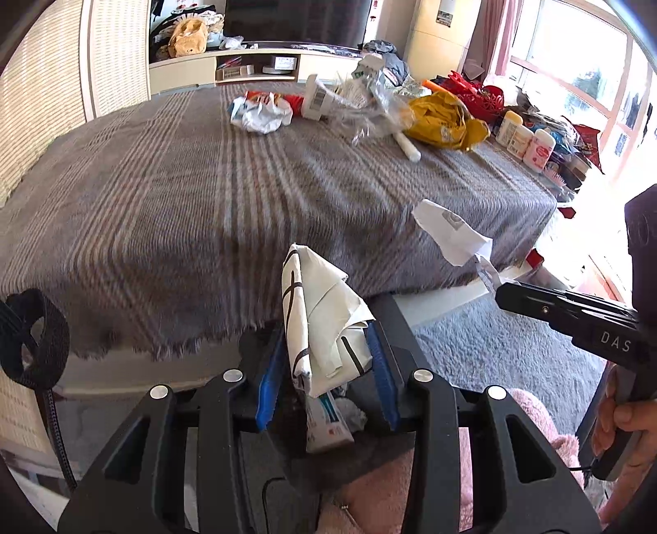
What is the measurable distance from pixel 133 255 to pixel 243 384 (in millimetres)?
116

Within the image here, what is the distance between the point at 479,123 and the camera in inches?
9.19

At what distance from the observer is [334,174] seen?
19.9 cm

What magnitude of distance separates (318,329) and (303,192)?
0.11 metres

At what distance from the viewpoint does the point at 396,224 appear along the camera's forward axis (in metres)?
0.19

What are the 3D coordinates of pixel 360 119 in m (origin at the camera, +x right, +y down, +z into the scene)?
(0.037, -0.167, 0.257)

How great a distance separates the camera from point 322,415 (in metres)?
0.33

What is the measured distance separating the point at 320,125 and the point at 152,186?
0.686 ft

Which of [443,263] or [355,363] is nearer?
[355,363]

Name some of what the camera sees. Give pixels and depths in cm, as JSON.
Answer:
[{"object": "crumpled paper", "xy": [263, 115], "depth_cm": 24.2}, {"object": "toothpaste box", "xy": [328, 423], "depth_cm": 31.6}, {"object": "white tube", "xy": [406, 146], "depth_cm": 25.6}, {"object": "dark bin", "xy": [396, 324], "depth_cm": 28.9}, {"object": "red basket", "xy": [480, 94], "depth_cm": 50.2}, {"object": "yellow bag", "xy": [443, 119], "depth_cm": 26.2}]

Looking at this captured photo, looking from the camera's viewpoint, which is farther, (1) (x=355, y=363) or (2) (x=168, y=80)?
(2) (x=168, y=80)

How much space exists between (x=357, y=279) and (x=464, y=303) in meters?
0.53

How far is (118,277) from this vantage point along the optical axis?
0.12 m

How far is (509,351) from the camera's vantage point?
54.8cm

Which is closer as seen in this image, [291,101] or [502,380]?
[291,101]

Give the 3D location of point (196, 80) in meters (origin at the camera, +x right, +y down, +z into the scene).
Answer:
(-0.767, -1.070, 1.030)

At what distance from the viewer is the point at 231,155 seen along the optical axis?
203 mm

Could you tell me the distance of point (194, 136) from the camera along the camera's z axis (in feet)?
0.75
